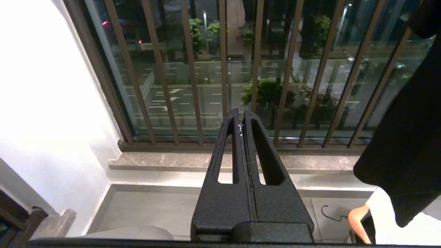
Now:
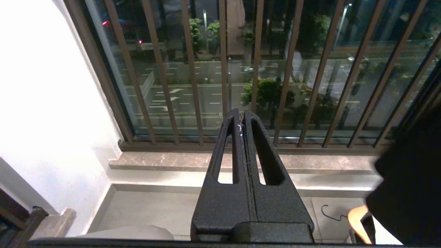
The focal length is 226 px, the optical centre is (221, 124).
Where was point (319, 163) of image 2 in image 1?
[319, 163]
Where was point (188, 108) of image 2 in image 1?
[188, 108]
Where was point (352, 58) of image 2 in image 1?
[352, 58]
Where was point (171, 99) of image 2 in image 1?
[170, 99]
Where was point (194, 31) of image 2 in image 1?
[194, 31]
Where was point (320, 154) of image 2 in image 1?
[320, 154]
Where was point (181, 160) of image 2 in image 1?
[181, 160]
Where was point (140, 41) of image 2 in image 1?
[140, 41]
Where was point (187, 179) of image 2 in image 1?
[187, 180]
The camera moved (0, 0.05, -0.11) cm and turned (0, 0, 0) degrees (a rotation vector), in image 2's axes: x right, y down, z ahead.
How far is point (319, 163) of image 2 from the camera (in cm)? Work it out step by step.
Same point in image 1: (319, 163)
Lens distortion: small
Without the rotation = (319, 163) rotated by (0, 0, 0) degrees = (319, 163)
Parallax in x = 319 - 319 = 0 px, too small to triangulate
Depth ≈ 112.3 cm
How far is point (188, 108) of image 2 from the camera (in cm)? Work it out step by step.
Same point in image 1: (188, 108)
Lens distortion: small
Without the rotation = (188, 108) rotated by (0, 0, 0) degrees = (188, 108)
Parallax in x = 188 - 188 = 0 px, too small to triangulate
Depth ≈ 105.4 cm
